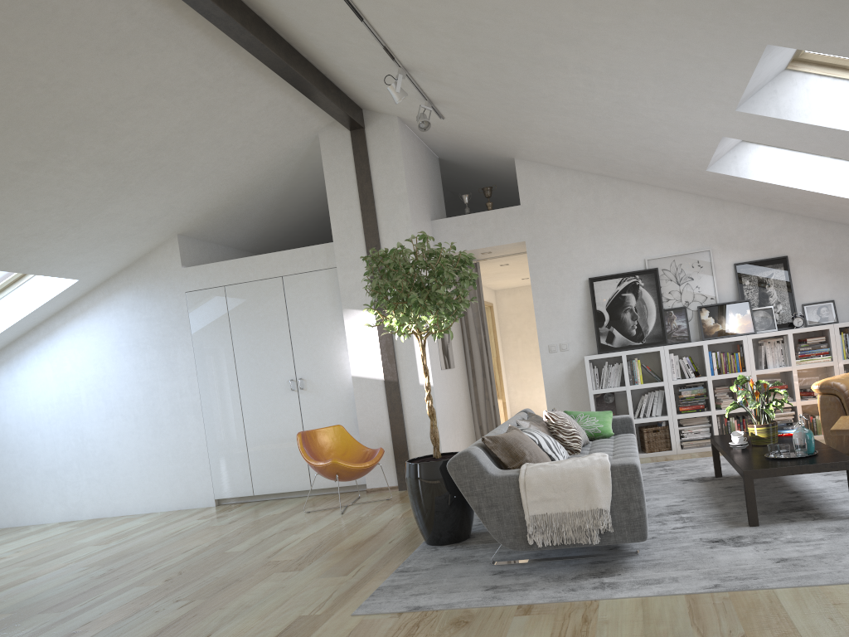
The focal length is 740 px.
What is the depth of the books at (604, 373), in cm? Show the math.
Edges: (605, 361), (603, 389)
Physical span ≈ 27.1 cm
Span in pixels = sqrt((605 - 603)^2 + (389 - 361)^2) = 28 px
Depth = focal length * physical span / span in pixels = 740 * 27.1 / 28 = 716.2 cm
